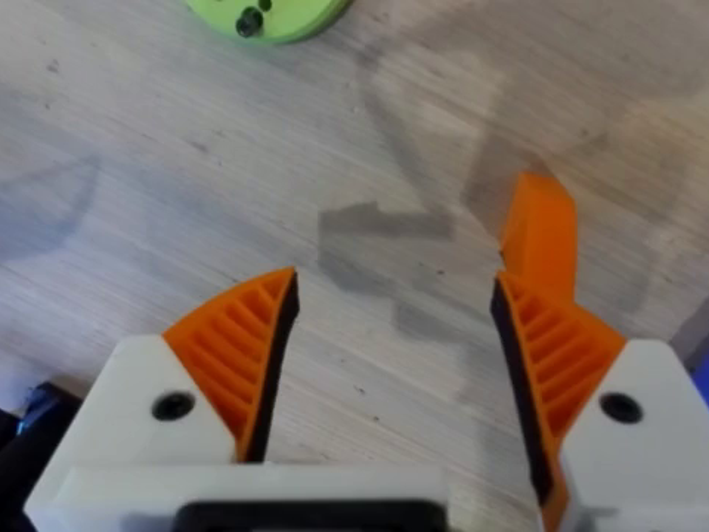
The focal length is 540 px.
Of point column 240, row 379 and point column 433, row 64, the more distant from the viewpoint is point column 433, row 64.
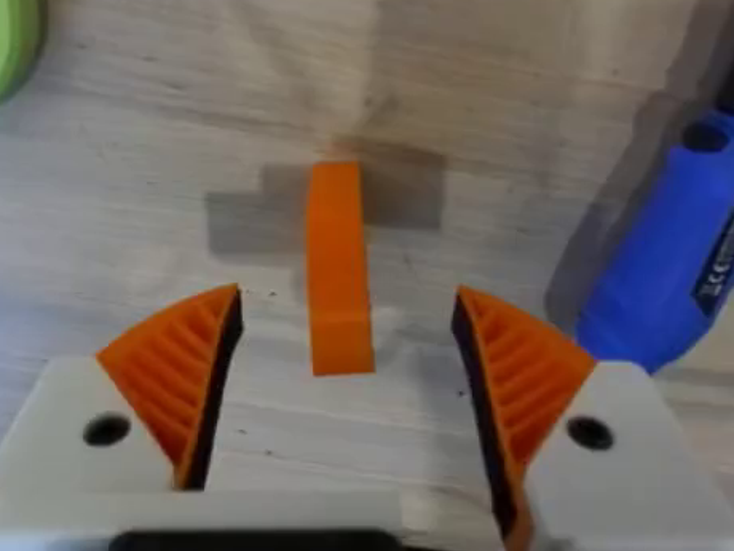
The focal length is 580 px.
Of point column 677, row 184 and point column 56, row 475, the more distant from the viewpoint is point column 677, row 184.
